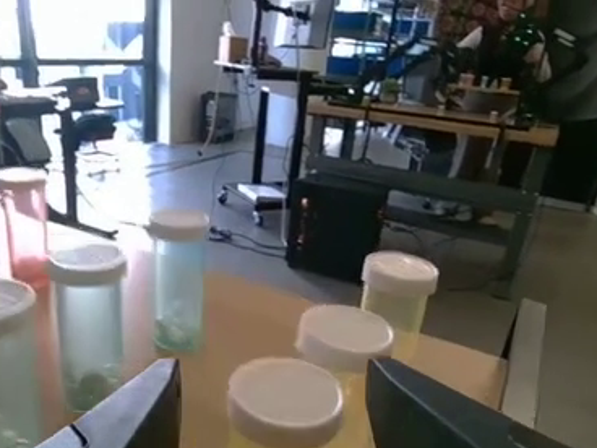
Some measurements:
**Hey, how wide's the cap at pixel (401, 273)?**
0.027 m.

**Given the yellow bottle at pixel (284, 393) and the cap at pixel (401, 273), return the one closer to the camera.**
The yellow bottle.

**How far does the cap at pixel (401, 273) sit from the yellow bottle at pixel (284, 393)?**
0.090 m.

